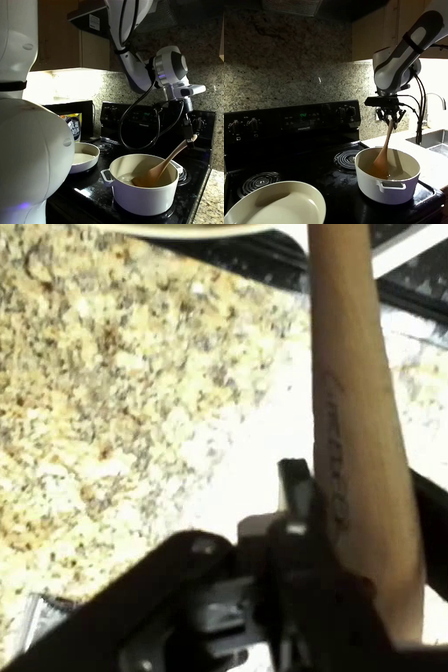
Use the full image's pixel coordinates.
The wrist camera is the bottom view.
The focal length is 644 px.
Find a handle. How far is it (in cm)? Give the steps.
Pixel: (350, 362)
Endpoints: (312, 392), (392, 380)
Size in the image = √((392 − 312)² + (392 − 380)²) = 81 px
Physical size ≈ 1.8 cm
Distance = focal length × physical size ÷ size in the image = 644 × 1.8 ÷ 81 = 14.3 cm
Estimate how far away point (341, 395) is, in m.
0.147
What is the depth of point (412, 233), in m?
0.221
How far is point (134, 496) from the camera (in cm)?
53.1
